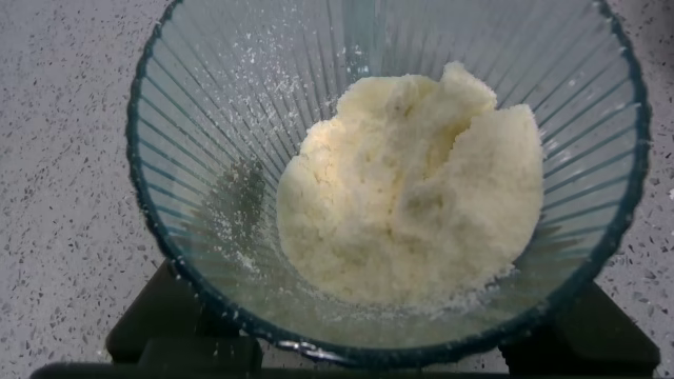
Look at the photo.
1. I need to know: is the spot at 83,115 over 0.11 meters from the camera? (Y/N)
Y
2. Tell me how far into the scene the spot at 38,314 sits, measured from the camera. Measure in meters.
0.182
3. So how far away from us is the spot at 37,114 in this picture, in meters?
0.234
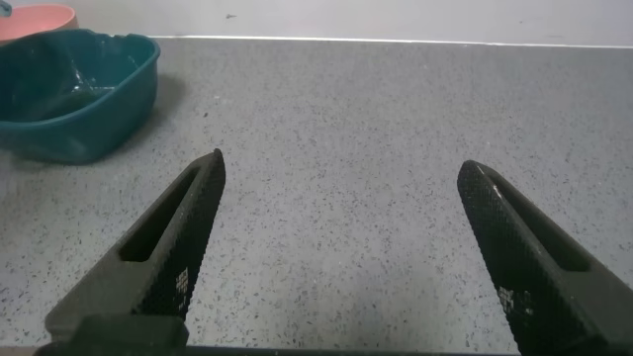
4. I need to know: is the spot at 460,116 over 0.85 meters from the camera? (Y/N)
N
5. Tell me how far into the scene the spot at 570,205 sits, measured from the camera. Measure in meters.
0.334
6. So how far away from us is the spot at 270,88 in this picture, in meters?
0.491
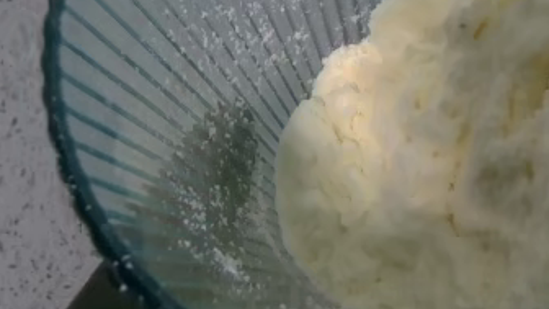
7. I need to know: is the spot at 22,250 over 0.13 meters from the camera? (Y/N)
Y
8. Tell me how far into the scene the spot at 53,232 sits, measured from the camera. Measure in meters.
0.221
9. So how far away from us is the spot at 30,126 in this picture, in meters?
0.244
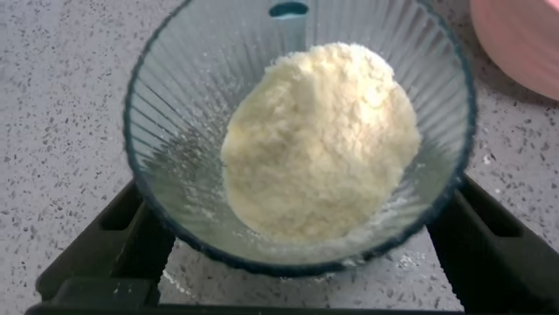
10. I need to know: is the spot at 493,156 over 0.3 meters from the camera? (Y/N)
N
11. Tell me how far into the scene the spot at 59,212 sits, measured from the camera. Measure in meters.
0.181
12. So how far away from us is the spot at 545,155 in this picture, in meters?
0.160
